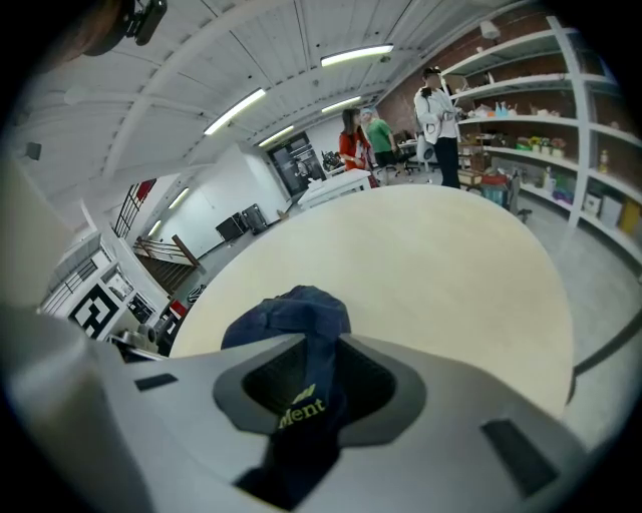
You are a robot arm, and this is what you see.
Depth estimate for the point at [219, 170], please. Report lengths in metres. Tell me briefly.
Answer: Somewhere near 3.70 m.
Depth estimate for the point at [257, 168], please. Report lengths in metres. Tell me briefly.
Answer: Somewhere near 4.09 m.
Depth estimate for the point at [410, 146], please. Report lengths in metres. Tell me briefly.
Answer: Somewhere near 3.16 m.
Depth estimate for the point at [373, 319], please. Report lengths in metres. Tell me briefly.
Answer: Somewhere near 0.19 m.
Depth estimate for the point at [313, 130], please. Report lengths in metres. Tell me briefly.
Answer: Somewhere near 4.43 m.
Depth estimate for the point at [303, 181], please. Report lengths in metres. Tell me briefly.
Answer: Somewhere near 5.63 m.
